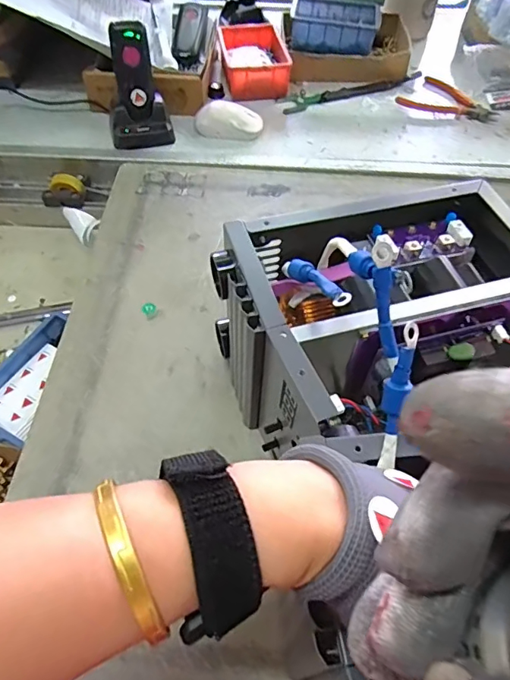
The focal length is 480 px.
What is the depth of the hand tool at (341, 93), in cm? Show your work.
Opposite edges: (287, 103), (420, 71)
Actual span across the view ≈ 22.2 cm
Span in the image = sqrt((420 - 287)^2 + (103 - 71)^2) = 137 px
Distance from the camera = focal length * actual span / span in the image = 480 * 22.2 / 137 = 77.8 cm
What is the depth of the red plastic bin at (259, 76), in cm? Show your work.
Opposite edges: (253, 24), (253, 101)
Actual span across the view ≈ 12.7 cm
Span in the image = 101 - 24 = 77 px
Distance from the camera = focal length * actual span / span in the image = 480 * 12.7 / 77 = 79.2 cm
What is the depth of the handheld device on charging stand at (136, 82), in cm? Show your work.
Opposite edges: (122, 21), (145, 148)
Actual span across the view ≈ 17.6 cm
Span in the image = sqrt((145 - 122)^2 + (148 - 21)^2) = 129 px
Distance from the camera = focal length * actual span / span in the image = 480 * 17.6 / 129 = 65.5 cm
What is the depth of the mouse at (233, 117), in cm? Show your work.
Opposite edges: (194, 118), (263, 126)
Actual span across the view ≈ 10.2 cm
Span in the image = sqrt((263 - 194)^2 + (126 - 118)^2) = 69 px
Distance from the camera = focal length * actual span / span in the image = 480 * 10.2 / 69 = 71.0 cm
